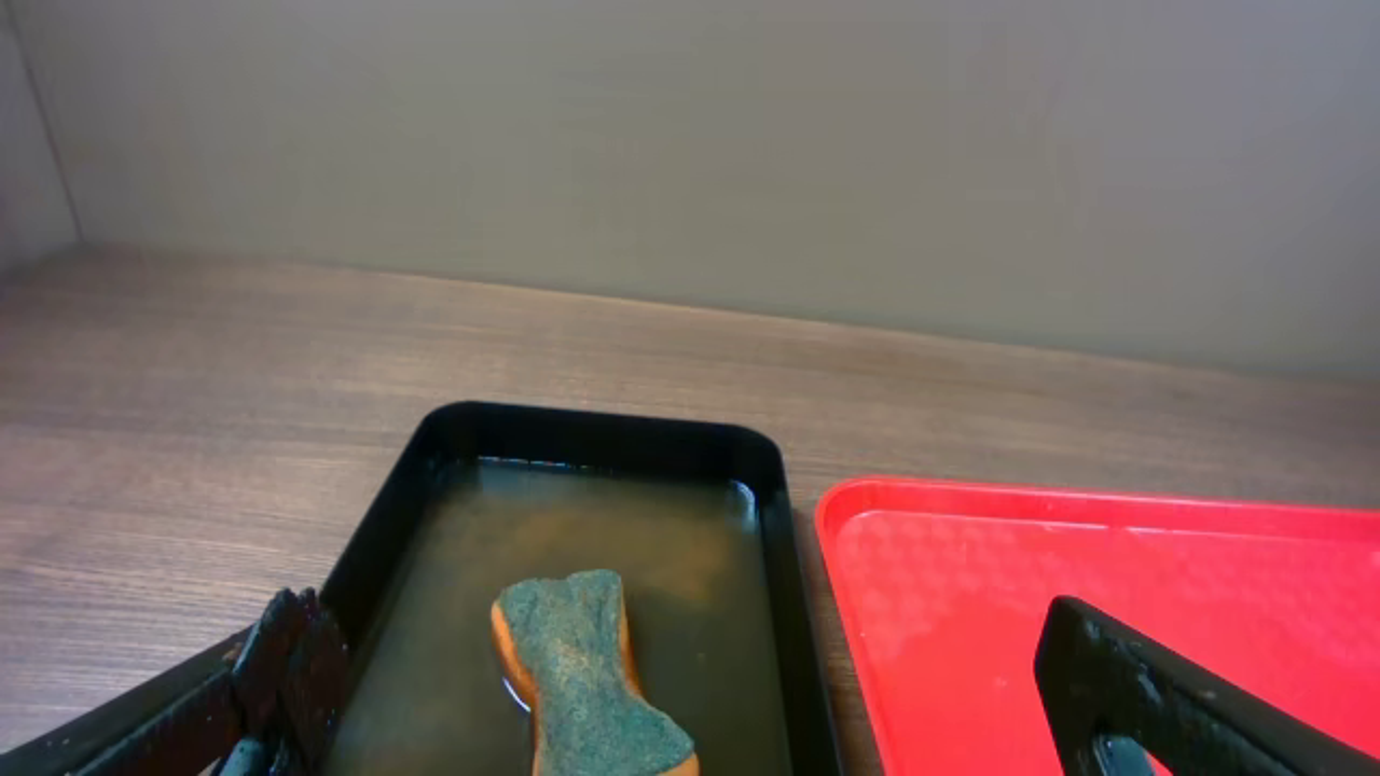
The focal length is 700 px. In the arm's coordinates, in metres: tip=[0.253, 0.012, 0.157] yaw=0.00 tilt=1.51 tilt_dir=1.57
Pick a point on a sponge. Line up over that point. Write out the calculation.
Sponge: pixel (557, 617)
Where the gripper would land: below the image
Offset right in the image ≈ -0.035 m
Offset up in the image ≈ 0.122 m
Image right, in the arm's axes = (cos(yaw), sin(yaw)) = (cos(0.00), sin(0.00)) = (1.000, 0.000)
Image up, in the arm's axes = (-sin(yaw), cos(yaw)) = (0.000, 1.000)
Move = offset right × image right + offset up × image up = -0.035 × (1.000, 0.000) + 0.122 × (0.000, 1.000) = (-0.035, 0.122) m
New position = tip + move = (0.253, 0.012) + (-0.035, 0.122) = (0.218, 0.134) m
Length of the move = √((-0.035)² + 0.122²) = 0.127 m
Lined up to begin with (within 0.02 m)? 0.127 ≥ 0.02, so no
